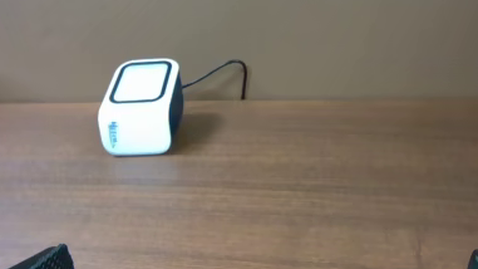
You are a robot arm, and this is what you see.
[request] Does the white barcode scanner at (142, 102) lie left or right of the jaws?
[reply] left
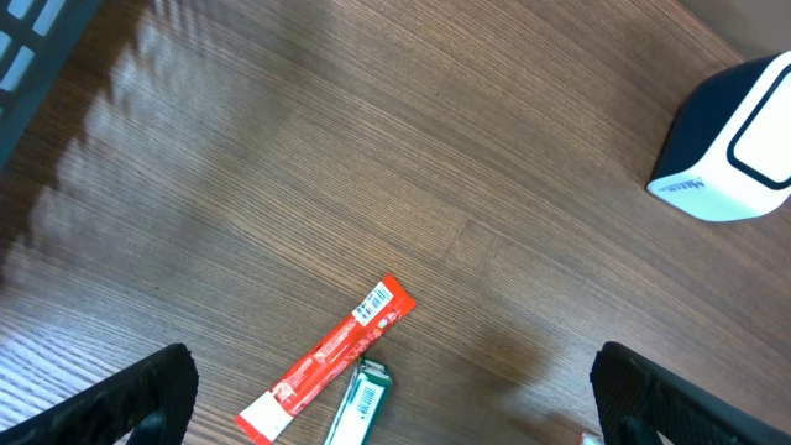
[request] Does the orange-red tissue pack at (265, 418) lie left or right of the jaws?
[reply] left
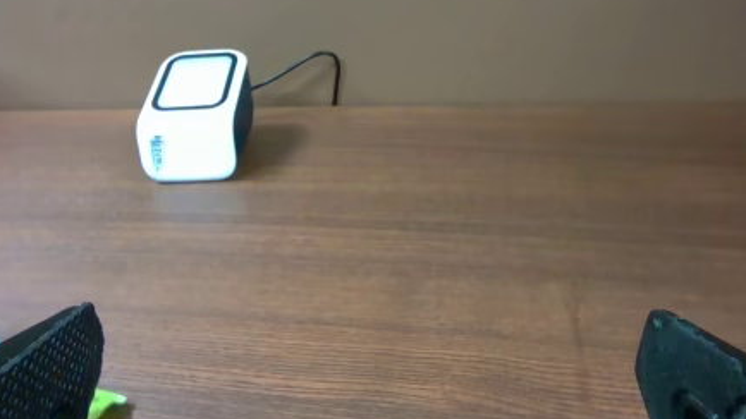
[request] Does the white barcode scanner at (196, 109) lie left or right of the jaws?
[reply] left
